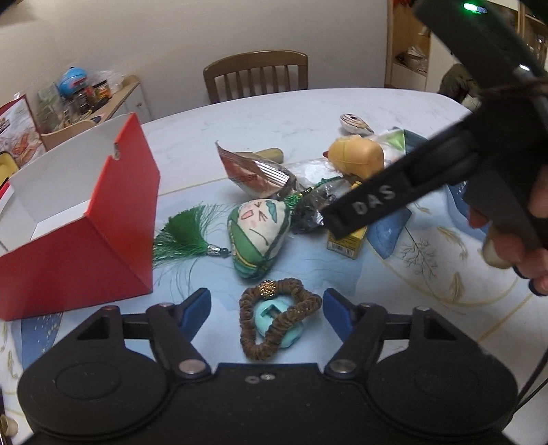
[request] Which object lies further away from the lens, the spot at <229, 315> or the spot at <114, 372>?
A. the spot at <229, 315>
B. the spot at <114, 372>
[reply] A
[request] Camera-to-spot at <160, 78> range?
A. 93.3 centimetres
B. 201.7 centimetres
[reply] A
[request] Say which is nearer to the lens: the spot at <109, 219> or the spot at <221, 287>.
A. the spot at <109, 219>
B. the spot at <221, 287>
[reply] A
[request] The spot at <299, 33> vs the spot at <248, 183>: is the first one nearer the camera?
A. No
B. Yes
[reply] A
